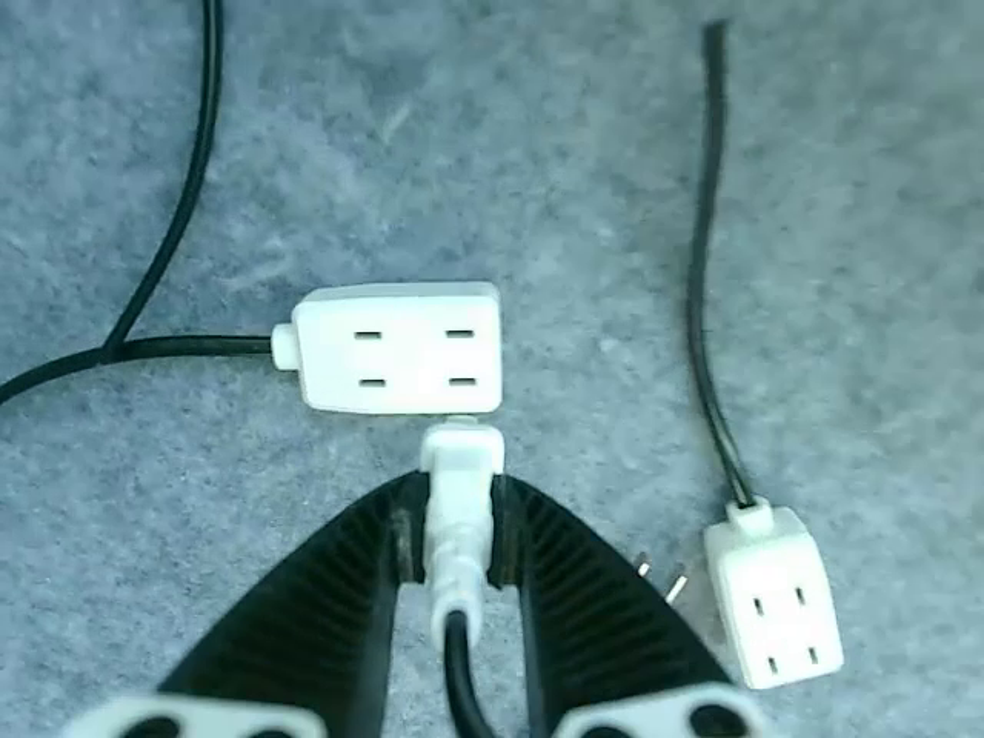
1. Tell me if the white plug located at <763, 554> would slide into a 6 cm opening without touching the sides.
yes
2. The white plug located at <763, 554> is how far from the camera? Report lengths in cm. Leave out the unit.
19.3
